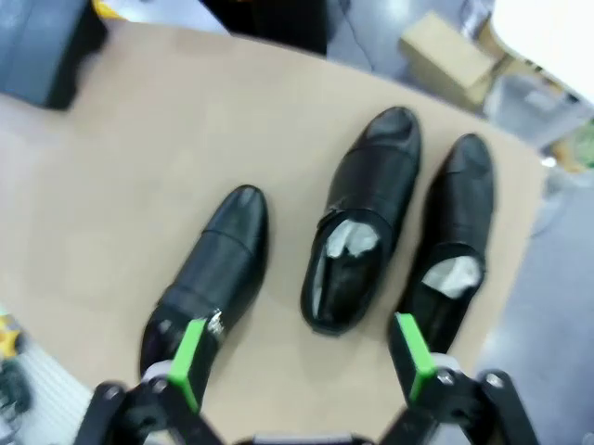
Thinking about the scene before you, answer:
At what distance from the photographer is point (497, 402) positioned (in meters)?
0.073

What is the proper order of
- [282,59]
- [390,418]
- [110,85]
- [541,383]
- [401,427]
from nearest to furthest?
[401,427] → [390,418] → [282,59] → [110,85] → [541,383]

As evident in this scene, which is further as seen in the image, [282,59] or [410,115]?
[282,59]

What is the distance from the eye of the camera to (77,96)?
1.544 ft

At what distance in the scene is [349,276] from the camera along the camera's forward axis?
31.0cm

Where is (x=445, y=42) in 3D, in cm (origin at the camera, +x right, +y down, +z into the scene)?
(57.0, -72.0, 106.6)

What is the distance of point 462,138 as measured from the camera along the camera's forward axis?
35.9cm

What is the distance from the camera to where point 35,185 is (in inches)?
18.34

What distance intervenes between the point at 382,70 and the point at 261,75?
1075mm

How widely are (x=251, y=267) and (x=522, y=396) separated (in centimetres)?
143.9

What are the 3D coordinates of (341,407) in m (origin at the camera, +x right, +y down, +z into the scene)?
(0.054, 0.223, 0.379)

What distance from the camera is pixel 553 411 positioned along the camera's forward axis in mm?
1068

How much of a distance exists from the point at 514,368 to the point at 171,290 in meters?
1.410

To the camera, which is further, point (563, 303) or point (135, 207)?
point (563, 303)

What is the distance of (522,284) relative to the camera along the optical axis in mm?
1158

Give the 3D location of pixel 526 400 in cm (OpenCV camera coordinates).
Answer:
(100.8, 75.5, 109.7)

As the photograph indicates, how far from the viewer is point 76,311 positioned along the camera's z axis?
1.422ft

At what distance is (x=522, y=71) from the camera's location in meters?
1.038

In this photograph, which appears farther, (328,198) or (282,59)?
(282,59)

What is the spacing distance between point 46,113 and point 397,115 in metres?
0.603

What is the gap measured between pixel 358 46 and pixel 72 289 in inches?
55.75

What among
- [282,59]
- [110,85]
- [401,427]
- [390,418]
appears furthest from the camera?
[110,85]

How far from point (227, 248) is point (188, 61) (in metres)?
0.300
